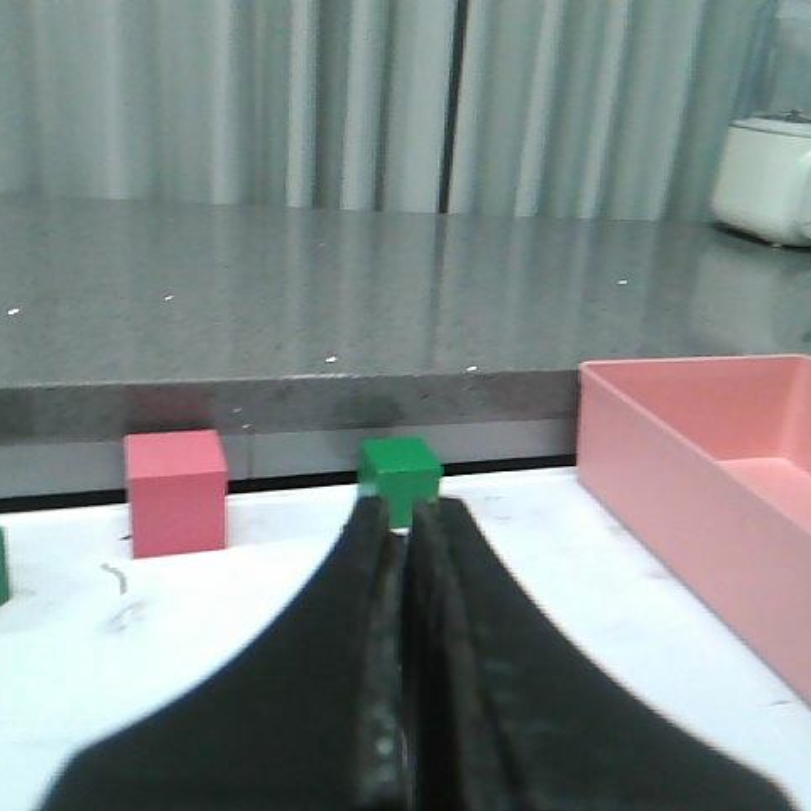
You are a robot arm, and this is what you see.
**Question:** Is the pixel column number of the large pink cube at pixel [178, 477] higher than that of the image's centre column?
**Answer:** no

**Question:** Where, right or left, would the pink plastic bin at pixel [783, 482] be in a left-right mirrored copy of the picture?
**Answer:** left

